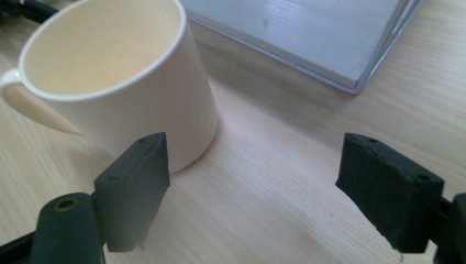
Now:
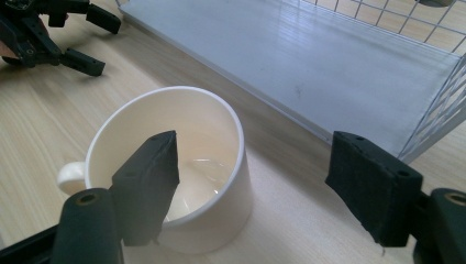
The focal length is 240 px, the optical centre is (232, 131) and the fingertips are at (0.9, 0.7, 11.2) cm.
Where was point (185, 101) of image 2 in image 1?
[135, 8]
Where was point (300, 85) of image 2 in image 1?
[268, 17]
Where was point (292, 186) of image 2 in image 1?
[260, 110]
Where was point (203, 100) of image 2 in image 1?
[155, 1]
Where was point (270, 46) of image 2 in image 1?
out of view
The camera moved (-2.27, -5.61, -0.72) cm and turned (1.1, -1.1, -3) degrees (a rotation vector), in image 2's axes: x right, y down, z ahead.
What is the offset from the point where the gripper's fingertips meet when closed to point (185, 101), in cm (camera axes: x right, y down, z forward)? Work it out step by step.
Match in image 1: (135, 8)
Lens distortion: small
Corrected for the turn = (135, 8) rotated by (-1.1, 1.1, 3) degrees = (148, 10)
Parallax in y = 10 - 101 = -91 px
Pixels from centre = 10 - 131 = -121 px
Depth = (focal length × move down - pixels from centre × move ahead) / parallax = (240 × (-5.61) - (-121) × (-0.72)) / (-91) = (-1346.4 - 87.12) / (-91) = -1433.52 / (-91) = 15.8 cm
Right of the camera = (x - centre x) × depth / focal length = (185 - 232) × 15.8 / 240 = -3.1 cm
Down from the camera = (y - centre y) × depth / focal length = (101 - 131) × 15.8 / 240 = -2.0 cm
Offset = (right, down, depth) - fingertips = (-3.1, -2.0, 15.8) - (0.9, 0.7, 11.2) = (-4.0, -2.7, 4.6) cm
Between the fingers? no
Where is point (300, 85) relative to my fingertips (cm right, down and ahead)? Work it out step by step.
Match in image 1: (268, 17)
Lens distortion: small
Corrected for the turn = (268, 17) rotated by (-1.1, 1.1, 3) degrees = (278, 24)
Parallax in y = 24 - 85 = -61 px
Pixels from centre = 24 - 131 = -107 px
Depth = (focal length × move down - pixels from centre × move ahead) / parallax = (240 × (-5.61) - (-107) × (-0.72)) / (-61) = (-1346.4 - 77.04) / (-61) = -1423.44 / (-61) = 23.3 cm
Right of the camera = (x - centre x) × depth / focal length = (300 - 232) × 23.3 / 240 = 6.6 cm
Down from the camera = (y - centre y) × depth / focal length = (85 - 131) × 23.3 / 240 = -4.5 cm
Offset = (right, down, depth) - fingertips = (6.6, -4.5, 23.3) - (0.9, 0.7, 11.2) = (5.7, -5.2, 12.1) cm
Between the fingers? no
